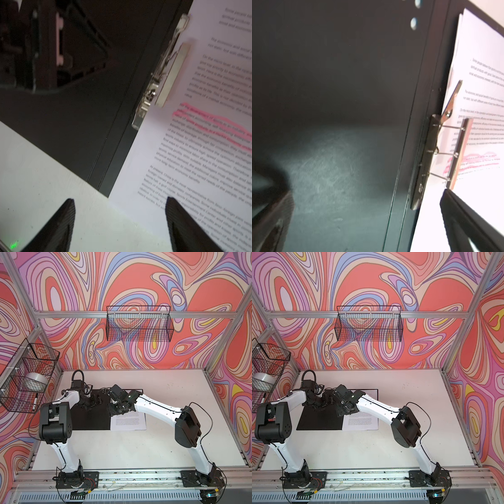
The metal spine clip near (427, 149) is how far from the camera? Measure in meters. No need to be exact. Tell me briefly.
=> 0.16 m, roughly.
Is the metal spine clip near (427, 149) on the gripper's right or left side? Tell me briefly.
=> Right, as far as I can tell.
